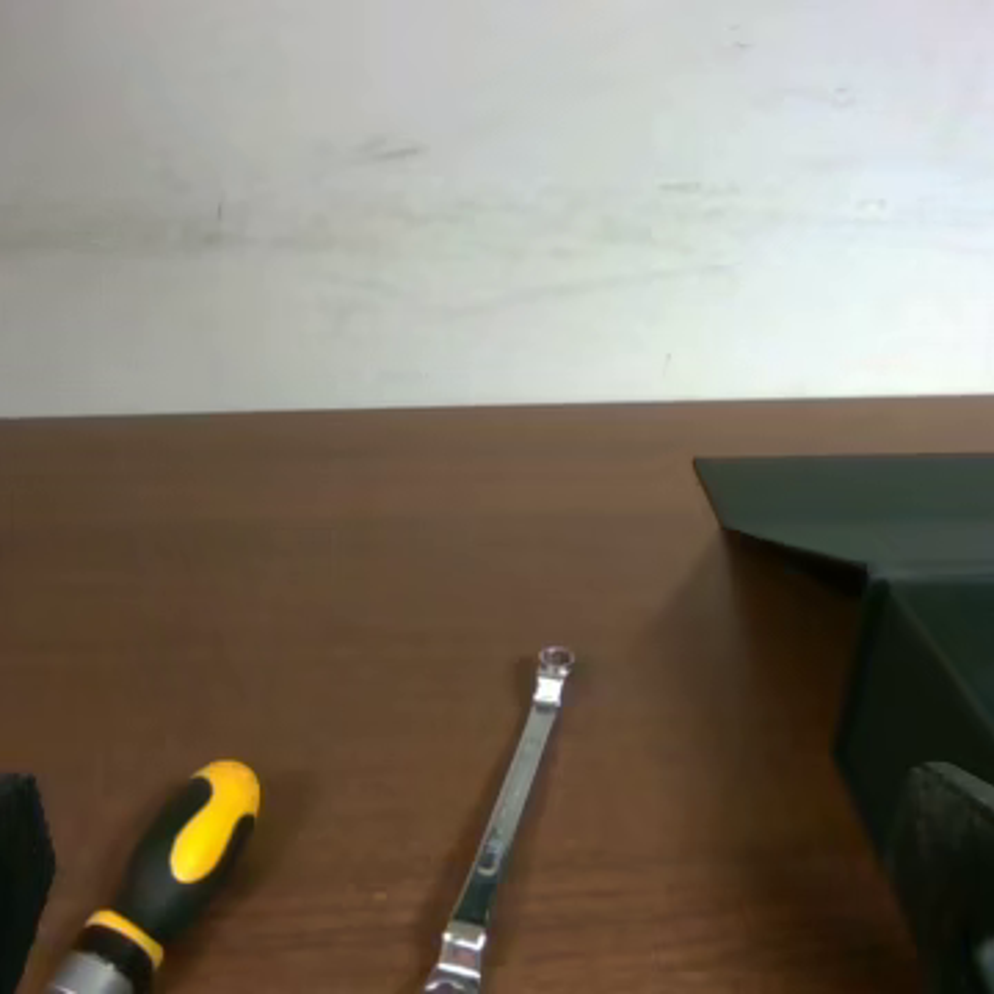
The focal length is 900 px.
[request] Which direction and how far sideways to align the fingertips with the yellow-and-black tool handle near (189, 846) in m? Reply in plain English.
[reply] Roughly 0.087 meters to the left.
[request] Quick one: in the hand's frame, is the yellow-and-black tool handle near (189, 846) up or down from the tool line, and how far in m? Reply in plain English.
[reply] The yellow-and-black tool handle near (189, 846) is 0.142 meters down.
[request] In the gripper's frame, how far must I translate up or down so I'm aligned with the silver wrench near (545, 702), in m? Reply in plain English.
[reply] The up/down offset of the silver wrench near (545, 702) from the tool axis, in the tool frame, is 0.156 meters down.
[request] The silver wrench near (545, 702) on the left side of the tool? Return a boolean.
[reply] false
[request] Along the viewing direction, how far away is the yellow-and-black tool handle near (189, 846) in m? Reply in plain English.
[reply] The camera is 0.271 meters from the yellow-and-black tool handle near (189, 846).
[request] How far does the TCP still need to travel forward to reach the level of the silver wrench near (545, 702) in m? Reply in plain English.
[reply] 0.211 meters along the approach axis.
